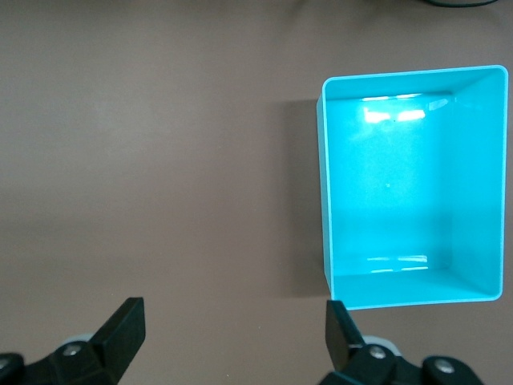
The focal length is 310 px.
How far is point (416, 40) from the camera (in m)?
0.487
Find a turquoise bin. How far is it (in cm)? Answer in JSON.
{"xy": [412, 142], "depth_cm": 50.6}
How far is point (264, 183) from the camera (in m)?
0.517
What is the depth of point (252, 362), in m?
0.556
